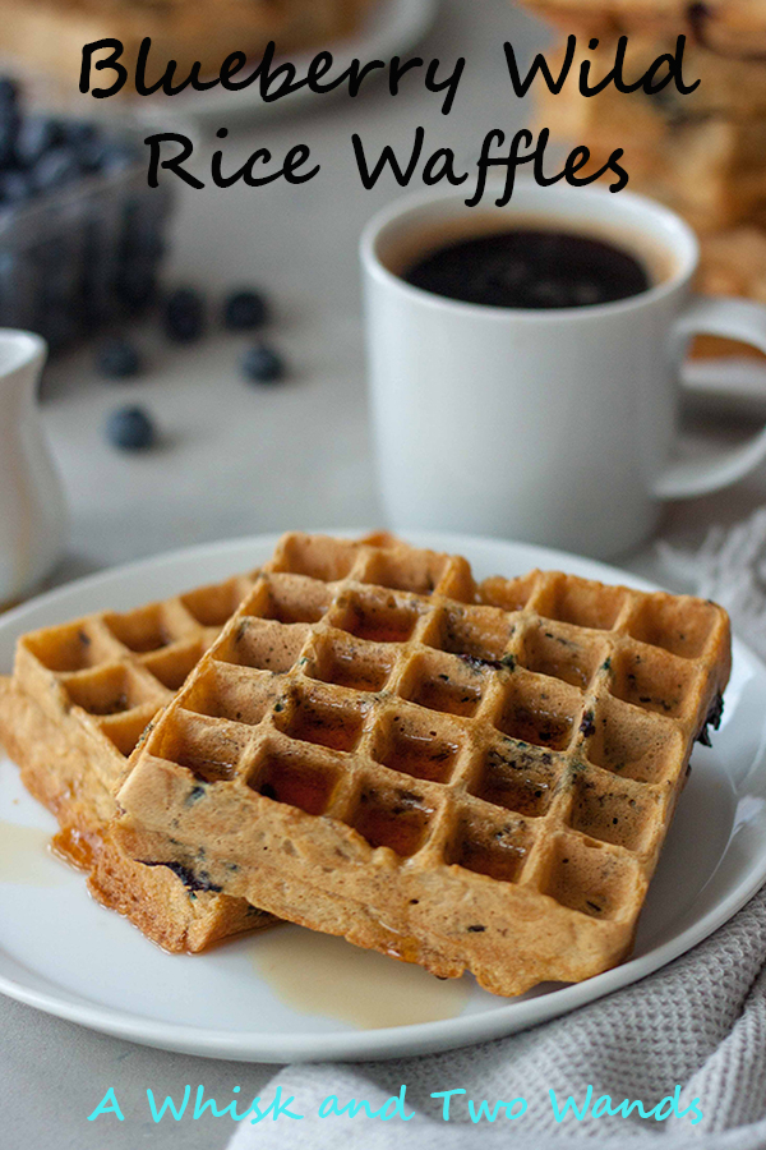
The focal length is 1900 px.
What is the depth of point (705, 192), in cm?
62.7
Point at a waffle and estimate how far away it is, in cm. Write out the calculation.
Location: (432, 759)
Opposite edges: (130, 764), (702, 734)
Apparent size = √((702 − 130)² + (764 − 734)²) = 573 px
Physical size ≈ 12.3 cm
Distance = focal length × physical size / apparent size = 1900 × 12.3 / 573 = 40.8 cm
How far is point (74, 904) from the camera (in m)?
0.420
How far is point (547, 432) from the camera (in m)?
0.523
